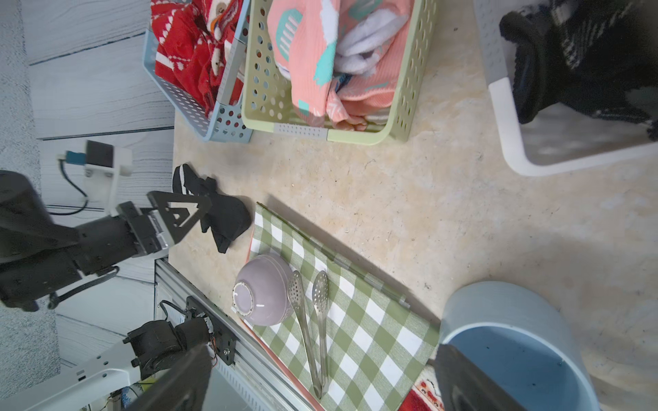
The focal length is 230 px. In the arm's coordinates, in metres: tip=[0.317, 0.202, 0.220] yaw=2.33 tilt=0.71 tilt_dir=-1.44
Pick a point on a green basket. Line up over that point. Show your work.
Green basket: pixel (268, 113)
Going straight down, the gripper lands at: (429, 255)
Gap right in the picture ~ -0.208 m
Gap up in the picture ~ 0.172 m
Picture right, in the arm's axes = (cos(yaw), sin(yaw)) = (cos(2.33), sin(2.33)) = (-0.688, 0.725)
Picture up, in the arm's axes = (-sin(yaw), cos(yaw)) = (-0.725, -0.688)
Move = gap right * picture right + gap up * picture up = -0.208 * (-0.688, 0.725) + 0.172 * (-0.725, -0.688) = (0.018, -0.269) m
New position = tip + move = (0.317, 0.202) + (0.018, -0.269) = (0.335, -0.067) m
Distance to move = sqrt(0.018**2 + (-0.269)**2) = 0.270 m
Lined up already (within 0.02 m)? 0.270 >= 0.02, so no
